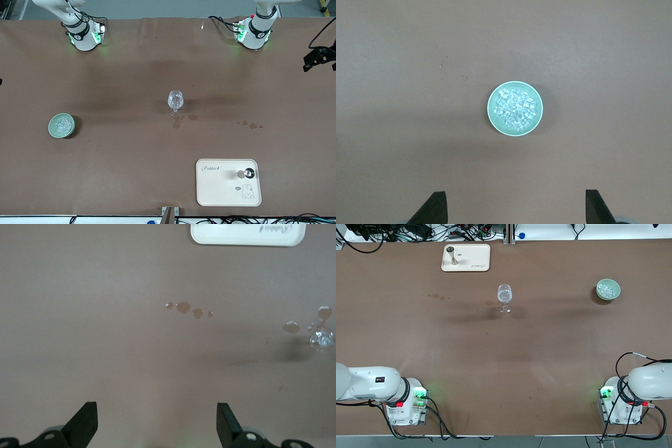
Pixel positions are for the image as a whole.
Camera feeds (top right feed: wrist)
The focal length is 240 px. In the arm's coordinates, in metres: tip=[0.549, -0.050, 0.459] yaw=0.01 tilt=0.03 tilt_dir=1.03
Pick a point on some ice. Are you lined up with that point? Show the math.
Ice: at (514, 107)
Spot straight below the gripper: (523, 116)
Gap right in the picture ~ -0.024 m
Gap up in the picture ~ 0.022 m
Picture right, in the arm's axes = (cos(yaw), sin(yaw)) = (cos(0.01), sin(0.01)) = (1.000, 0.010)
Picture up, in the arm's axes = (-sin(yaw), cos(yaw)) = (-0.010, 1.000)
Move = gap right * picture right + gap up * picture up = -0.024 * (1.000, 0.010) + 0.022 * (-0.010, 1.000) = (-0.024, 0.022) m
Goal = tip + move = (0.549, -0.050) + (-0.024, 0.022) = (0.525, -0.028) m
Length of the move = sqrt((-0.024)**2 + 0.022**2) = 0.033 m
Lined up (within 0.02 m)? 0.033 >= 0.02, so no
